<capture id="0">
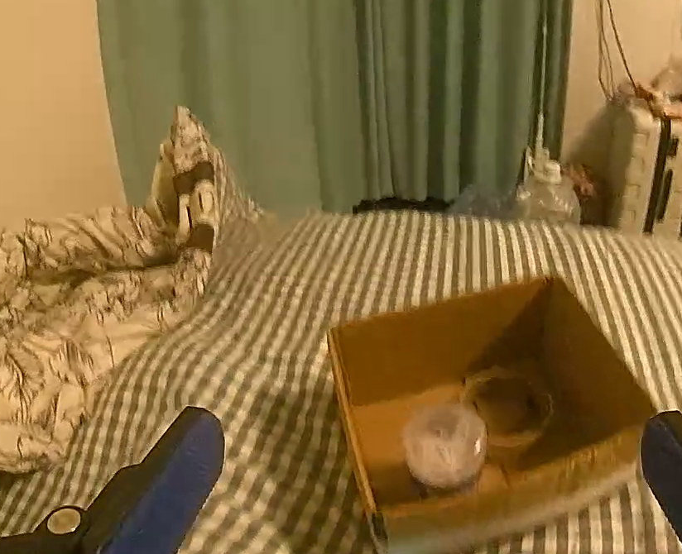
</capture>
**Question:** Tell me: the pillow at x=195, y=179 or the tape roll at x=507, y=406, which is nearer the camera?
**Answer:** Going with the tape roll.

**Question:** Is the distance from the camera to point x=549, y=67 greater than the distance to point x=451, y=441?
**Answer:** Yep.

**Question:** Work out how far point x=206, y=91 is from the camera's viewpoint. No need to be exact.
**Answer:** It's about 1107 mm away.

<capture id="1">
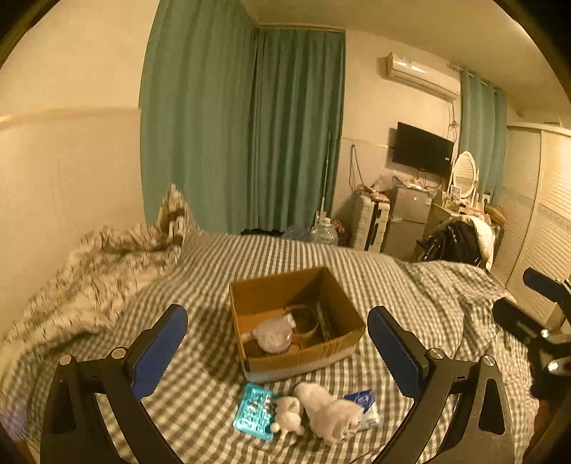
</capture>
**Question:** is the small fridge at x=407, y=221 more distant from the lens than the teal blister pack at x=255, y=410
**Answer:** Yep.

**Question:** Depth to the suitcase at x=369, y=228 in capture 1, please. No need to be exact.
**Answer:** Somewhere near 1860 mm.

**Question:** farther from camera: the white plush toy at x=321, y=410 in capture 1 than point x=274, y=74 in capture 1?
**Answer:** Nope.

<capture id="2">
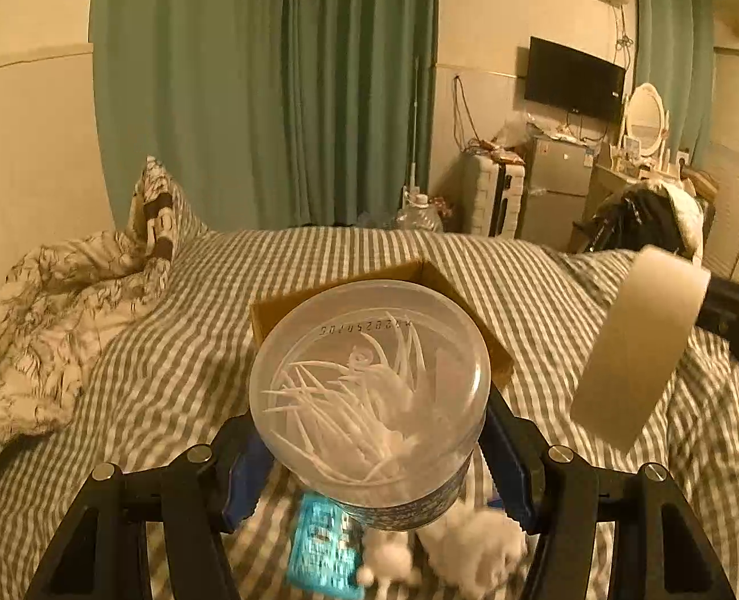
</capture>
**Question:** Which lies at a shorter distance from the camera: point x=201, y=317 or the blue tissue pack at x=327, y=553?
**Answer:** Going with the blue tissue pack at x=327, y=553.

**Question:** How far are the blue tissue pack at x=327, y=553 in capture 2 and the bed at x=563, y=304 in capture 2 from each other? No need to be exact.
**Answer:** About 503 mm, straight-line.

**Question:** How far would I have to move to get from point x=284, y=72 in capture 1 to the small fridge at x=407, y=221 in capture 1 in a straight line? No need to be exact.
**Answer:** About 1971 mm apart.

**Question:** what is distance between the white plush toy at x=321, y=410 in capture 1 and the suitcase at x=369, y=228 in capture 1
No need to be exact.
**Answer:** That's roughly 1820 mm.

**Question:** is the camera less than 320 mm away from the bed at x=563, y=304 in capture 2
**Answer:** Nope.

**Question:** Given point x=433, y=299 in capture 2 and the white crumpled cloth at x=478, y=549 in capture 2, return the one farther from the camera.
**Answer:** The white crumpled cloth at x=478, y=549 in capture 2 is further away.

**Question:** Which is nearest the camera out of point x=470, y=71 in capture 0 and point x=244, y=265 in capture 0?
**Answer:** Point x=244, y=265 in capture 0 is in front.

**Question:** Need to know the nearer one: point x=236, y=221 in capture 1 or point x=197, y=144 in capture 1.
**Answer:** That would be point x=197, y=144 in capture 1.

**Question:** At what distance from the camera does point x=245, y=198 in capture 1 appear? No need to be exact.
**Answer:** I'd estimate 2378 mm.

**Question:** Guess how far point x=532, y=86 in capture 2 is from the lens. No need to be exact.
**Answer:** 1694 mm from the camera.

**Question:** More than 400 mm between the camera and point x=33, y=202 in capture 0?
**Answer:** Yep.

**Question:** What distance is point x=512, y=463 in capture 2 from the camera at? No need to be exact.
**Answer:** Its depth is about 76 mm.

